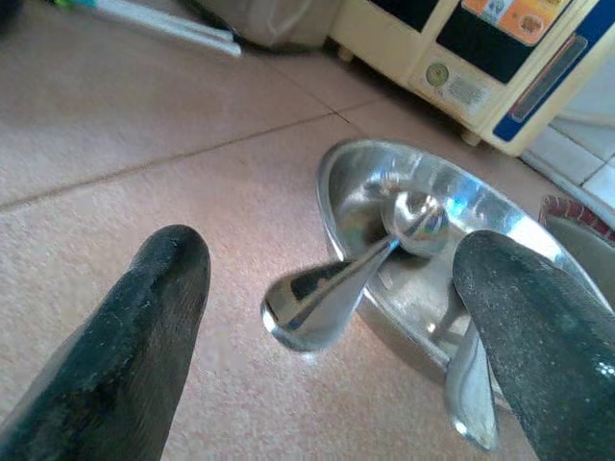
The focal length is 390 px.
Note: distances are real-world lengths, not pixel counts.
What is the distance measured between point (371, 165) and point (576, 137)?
0.376 metres

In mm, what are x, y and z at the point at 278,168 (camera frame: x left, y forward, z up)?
(18, 216, 34)

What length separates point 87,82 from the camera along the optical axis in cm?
19.9

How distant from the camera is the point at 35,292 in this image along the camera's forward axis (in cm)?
11.5

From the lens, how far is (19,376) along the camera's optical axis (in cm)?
9.9

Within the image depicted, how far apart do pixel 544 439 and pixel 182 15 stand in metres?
0.353

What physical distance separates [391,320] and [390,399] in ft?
0.101

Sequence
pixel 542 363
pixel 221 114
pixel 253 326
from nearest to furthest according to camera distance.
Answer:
pixel 542 363
pixel 253 326
pixel 221 114

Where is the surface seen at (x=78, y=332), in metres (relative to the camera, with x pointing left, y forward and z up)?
(0.038, 0.063, -0.017)

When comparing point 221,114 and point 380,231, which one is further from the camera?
point 221,114

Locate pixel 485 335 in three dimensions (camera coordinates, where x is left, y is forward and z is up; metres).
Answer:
(-0.039, 0.086, -0.024)

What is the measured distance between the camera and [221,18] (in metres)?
0.307

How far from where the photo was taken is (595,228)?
40.2 centimetres

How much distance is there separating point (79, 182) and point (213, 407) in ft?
0.334

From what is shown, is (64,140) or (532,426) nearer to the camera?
(532,426)

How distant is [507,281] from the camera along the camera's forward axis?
0.079 m

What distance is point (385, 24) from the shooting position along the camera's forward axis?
1.132ft

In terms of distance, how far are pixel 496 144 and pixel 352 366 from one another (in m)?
0.283

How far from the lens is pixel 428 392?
5.85 inches

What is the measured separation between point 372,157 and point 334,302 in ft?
0.380

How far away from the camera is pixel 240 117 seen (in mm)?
239

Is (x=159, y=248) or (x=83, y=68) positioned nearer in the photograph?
(x=159, y=248)

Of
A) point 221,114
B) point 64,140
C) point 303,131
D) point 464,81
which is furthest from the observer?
point 464,81
